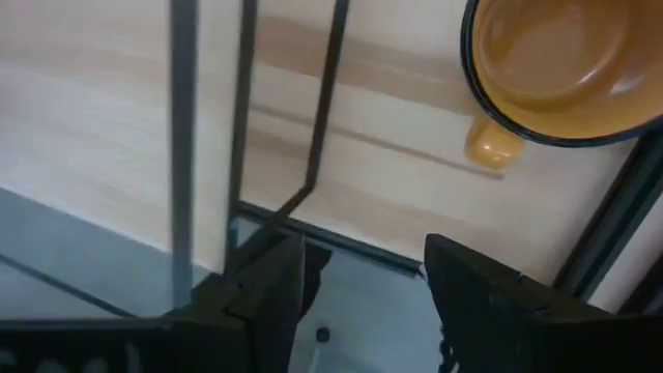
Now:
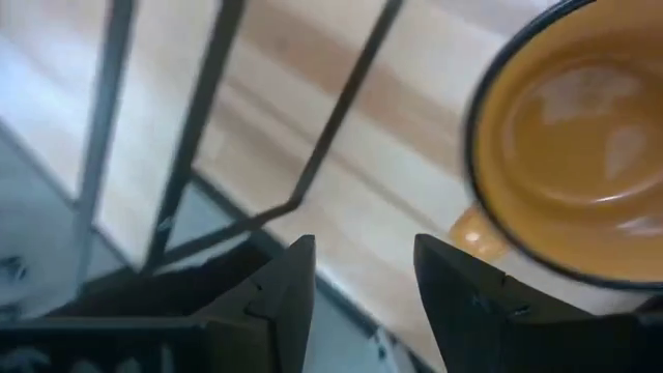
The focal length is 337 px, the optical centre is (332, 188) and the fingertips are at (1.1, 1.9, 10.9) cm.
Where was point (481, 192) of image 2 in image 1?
[492, 105]
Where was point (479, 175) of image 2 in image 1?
[487, 96]
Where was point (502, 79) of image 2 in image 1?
[479, 6]
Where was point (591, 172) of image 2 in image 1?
[557, 65]
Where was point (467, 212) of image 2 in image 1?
[471, 132]
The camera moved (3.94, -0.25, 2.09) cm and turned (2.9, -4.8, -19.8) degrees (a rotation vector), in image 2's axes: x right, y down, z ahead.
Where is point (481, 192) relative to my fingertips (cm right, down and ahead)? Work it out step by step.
Same point in image 1: (492, 105)
Lens distortion: small
Corrected for the turn = (492, 105) rotated by (-2.9, 4.8, 19.8) degrees = (543, 185)
Parallax in x = 543 − 481 = 62 px
Pixels from centre = 543 − 332 = 211 px
Depth = (focal length × move right − pixels from centre × move ahead) / parallax = (337 × 3.94 − 211 × 2.09) / 62 = (1327.78 − 440.99) / 62 = 886.79 / 62 = 14.3 cm
Right of the camera = (x − centre x) × depth / focal length = (481 − 332) × 14.3 / 337 = 6.3 cm
Down from the camera = (y − centre y) × depth / focal length = (192 − 188) × 14.3 / 337 = 0.2 cm
From the fingertips = (right, down, depth) − fingertips = (6.3, 0.2, 14.3) − (1.1, 1.9, 10.9) = (5.2, -1.7, 3.4) cm
Between the fingers? no
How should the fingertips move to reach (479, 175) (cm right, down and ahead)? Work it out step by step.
Same point in image 1: (487, 96)
Lens distortion: small
Corrected for the turn = (487, 96) rotated by (-2.9, 4.8, 19.8) degrees = (541, 175)
Parallax in x = 541 − 479 = 62 px
Pixels from centre = 541 − 332 = 209 px
Depth = (focal length × move right − pixels from centre × move ahead) / parallax = (337 × 3.94 − 209 × 2.09) / 62 = (1327.78 − 436.81) / 62 = 890.97 / 62 = 14.4 cm
Right of the camera = (x − centre x) × depth / focal length = (479 − 332) × 14.4 / 337 = 6.3 cm
Down from the camera = (y − centre y) × depth / focal length = (175 − 188) × 14.4 / 337 = -0.6 cm
From the fingertips = (right, down, depth) − fingertips = (6.3, -0.6, 14.4) − (1.1, 1.9, 10.9) = (5.2, -2.5, 3.5) cm
Between the fingers? no
